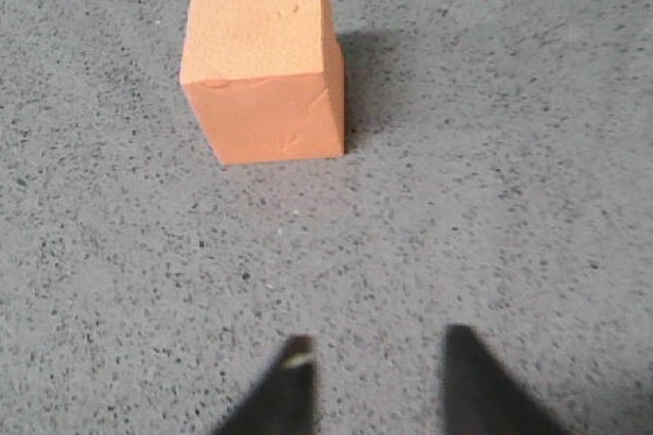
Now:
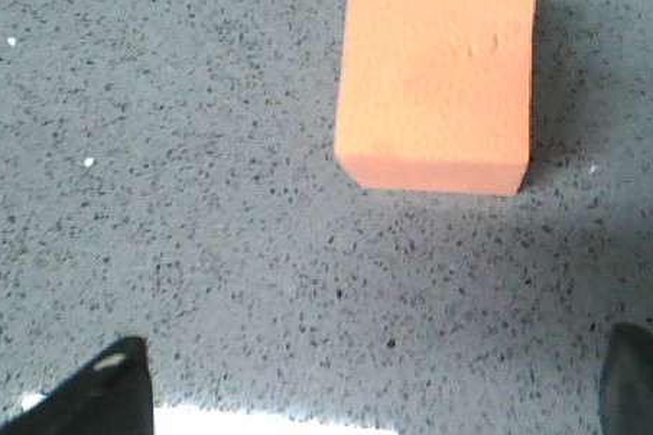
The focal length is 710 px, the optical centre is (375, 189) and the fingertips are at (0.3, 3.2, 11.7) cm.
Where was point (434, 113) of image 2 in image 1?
[254, 51]
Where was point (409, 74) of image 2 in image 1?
[235, 31]
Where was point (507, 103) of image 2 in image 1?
[306, 39]
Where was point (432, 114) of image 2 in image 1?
[252, 51]
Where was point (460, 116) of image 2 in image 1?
[272, 50]
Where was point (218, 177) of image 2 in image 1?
[101, 172]
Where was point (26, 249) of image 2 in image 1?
out of view
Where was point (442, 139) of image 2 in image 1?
[260, 64]
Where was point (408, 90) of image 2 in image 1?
[234, 40]
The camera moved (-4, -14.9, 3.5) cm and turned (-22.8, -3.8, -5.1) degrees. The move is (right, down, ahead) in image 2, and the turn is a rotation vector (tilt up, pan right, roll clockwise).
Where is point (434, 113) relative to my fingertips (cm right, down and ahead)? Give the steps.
In image 1: (254, 51)
Lens distortion: small
Without the rotation = (254, 51) rotated by (22.8, 3.8, 5.1) degrees = (314, -294)
Parallax in y = -294 - 113 = -407 px
Pixels from centre = -294 - 189 = -483 px
Depth = (focal length · move down - pixels from centre · move ahead) / parallax = (710 · (-14.9) - (-483) · 3.5) / (-407) = (-10579 - (-1690.5)) / (-407) = -8888.5 / (-407) = 21.8 cm
Right of the camera = (x - centre x) · depth / focal length = (434 - 375) · 21.8 / 710 = 1.8 cm
Down from the camera = (y - centre y) · depth / focal length = (113 - 189) · 21.8 / 710 = -2.3 cm
From the fingertips = (right, down, depth) - fingertips = (1.8, -2.3, 21.8) - (0.3, 3.2, 11.7) = (1.5, -5.5, 10.1) cm
If I closed now, would that point be between the fingertips? no
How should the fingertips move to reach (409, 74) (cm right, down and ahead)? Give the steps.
In image 1: (235, 31)
Lens distortion: small
Without the rotation = (235, 31) rotated by (22.8, 3.8, 5.1) degrees = (293, -323)
Parallax in y = -323 - 74 = -397 px
Pixels from centre = -323 - 189 = -512 px
Depth = (focal length · move down - pixels from centre · move ahead) / parallax = (710 · (-14.9) - (-512) · 3.5) / (-397) = (-10579 - (-1792)) / (-397) = -8787 / (-397) = 22.1 cm
Right of the camera = (x - centre x) · depth / focal length = (409 - 375) · 22.1 / 710 = 1.1 cm
Down from the camera = (y - centre y) · depth / focal length = (74 - 189) · 22.1 / 710 = -3.6 cm
From the fingertips = (right, down, depth) - fingertips = (1.1, -3.6, 22.1) - (0.3, 3.2, 11.7) = (0.8, -6.8, 10.4) cm
If I closed now, would that point be between the fingertips? no
